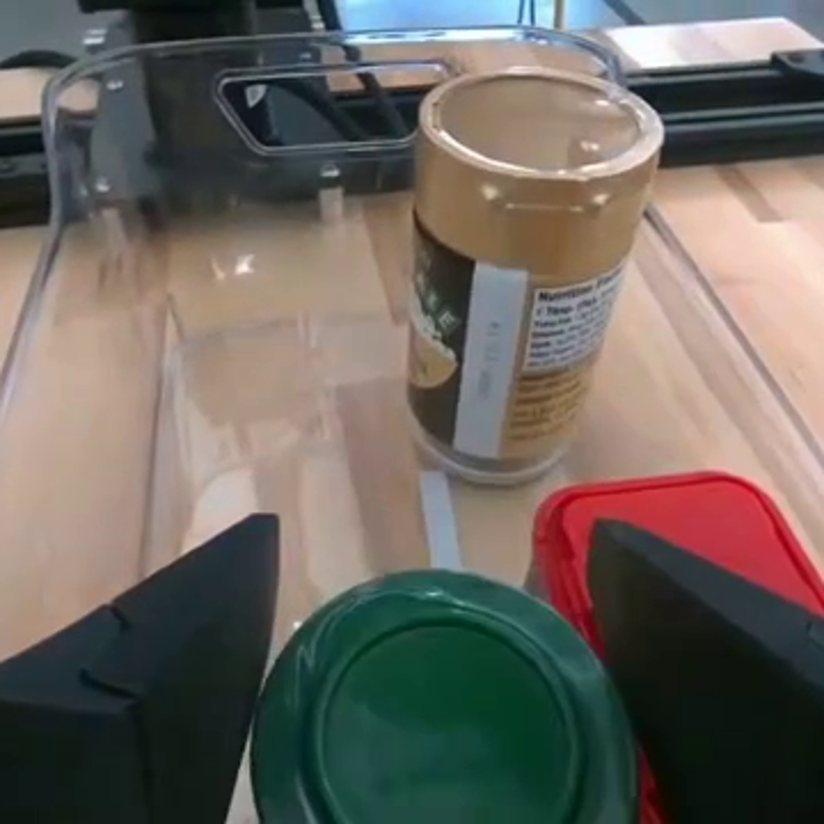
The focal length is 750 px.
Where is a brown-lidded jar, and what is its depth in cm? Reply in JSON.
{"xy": [527, 275], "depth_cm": 17.9}
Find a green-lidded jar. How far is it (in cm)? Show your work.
Pixel: (429, 696)
Edges: (262, 696), (619, 696)
Span in the image = 619 − 262 = 357 px
Real span ≈ 4.3 cm
Depth = focal length × real span ÷ span in the image = 750 × 4.3 ÷ 357 = 9.0 cm
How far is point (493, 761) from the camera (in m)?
0.084
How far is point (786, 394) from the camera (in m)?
0.277
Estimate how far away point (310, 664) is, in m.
0.090
